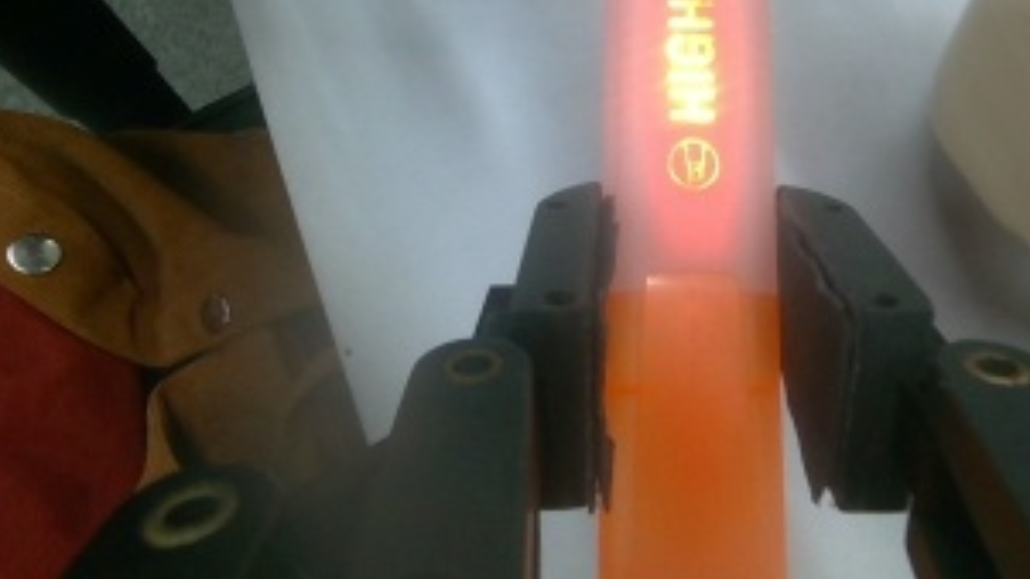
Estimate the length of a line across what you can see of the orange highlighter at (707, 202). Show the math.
Physical span ≈ 1.8 cm
Edges: (617, 202), (771, 202)
Apparent span = 771 - 617 = 154 px
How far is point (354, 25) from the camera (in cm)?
21.5
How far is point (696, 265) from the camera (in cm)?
8.3
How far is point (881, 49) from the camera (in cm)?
19.0
